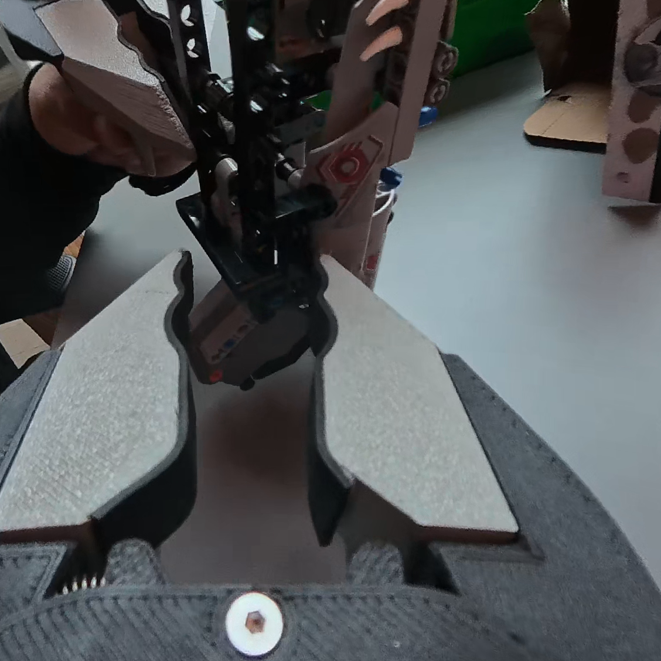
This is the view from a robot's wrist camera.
How much farther from the viewer is point (272,80) than point (431,517)? -> 2.7 centimetres
please estimate depth for the toothed panels at (378,30) -> 10.4 centimetres
Which is nearer to the camera, would you say: point (123,276) or point (649,217)? -> Point (649,217)
How far is point (500,92) beyond point (284,561) as seen from the camera? -> 18.1 centimetres
Say whether point (572,137) is located less than 48 centimetres from the camera that shot this. -> Yes
If you measured straight from point (284,561) to the toothed panels at (378,30) with a ruler, what would you get? -> 17.0 centimetres
